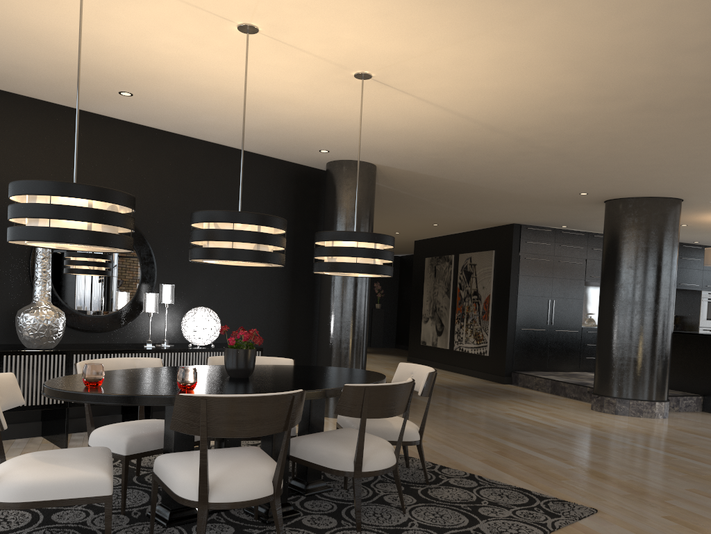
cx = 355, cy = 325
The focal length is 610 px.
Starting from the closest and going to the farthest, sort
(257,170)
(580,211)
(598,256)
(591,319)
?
(257,170)
(580,211)
(598,256)
(591,319)

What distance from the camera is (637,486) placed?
177 inches

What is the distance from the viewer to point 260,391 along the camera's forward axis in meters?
3.00

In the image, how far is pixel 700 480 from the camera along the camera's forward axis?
4.74m

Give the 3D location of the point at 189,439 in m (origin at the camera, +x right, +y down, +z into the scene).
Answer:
(-0.89, 0.61, 3.28)

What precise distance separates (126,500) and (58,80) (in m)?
3.10

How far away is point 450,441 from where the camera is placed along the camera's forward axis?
5704 mm

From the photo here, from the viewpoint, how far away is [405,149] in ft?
19.4

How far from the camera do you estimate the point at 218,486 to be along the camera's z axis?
2718 millimetres

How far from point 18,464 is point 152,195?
3.41 m

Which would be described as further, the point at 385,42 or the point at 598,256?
the point at 598,256

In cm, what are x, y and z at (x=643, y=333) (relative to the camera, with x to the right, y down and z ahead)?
(358, 9, 762)

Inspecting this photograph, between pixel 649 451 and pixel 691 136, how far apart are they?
9.18 ft

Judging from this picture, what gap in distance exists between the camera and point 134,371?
353 centimetres

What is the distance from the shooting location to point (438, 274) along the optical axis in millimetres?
12668

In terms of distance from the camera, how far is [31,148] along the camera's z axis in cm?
491

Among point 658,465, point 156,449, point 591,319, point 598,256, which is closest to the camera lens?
point 156,449

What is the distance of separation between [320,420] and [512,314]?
7192 millimetres

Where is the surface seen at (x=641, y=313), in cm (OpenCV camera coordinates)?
(356, -16, 762)

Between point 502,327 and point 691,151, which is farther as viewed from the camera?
point 502,327

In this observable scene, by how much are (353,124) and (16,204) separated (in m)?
3.16

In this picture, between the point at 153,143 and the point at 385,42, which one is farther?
the point at 153,143

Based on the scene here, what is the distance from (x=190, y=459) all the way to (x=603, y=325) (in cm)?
643
